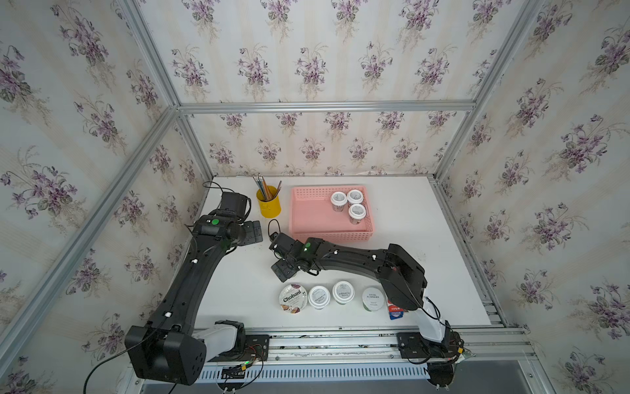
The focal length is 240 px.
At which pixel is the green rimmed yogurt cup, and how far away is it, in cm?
(372, 299), 78.9 cm
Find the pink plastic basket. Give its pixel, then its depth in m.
(312, 214), 1.094 m
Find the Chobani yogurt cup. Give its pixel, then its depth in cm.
(293, 298), 79.9 cm
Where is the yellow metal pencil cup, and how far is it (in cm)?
(270, 208), 101.3 cm
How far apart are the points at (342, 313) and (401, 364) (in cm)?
22.1
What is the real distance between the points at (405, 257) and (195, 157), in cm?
102.4
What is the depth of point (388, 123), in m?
1.06
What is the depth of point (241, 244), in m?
0.69
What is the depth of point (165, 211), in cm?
91.7
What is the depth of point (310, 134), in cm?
109.9
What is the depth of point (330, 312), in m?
0.82
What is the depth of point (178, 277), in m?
0.44
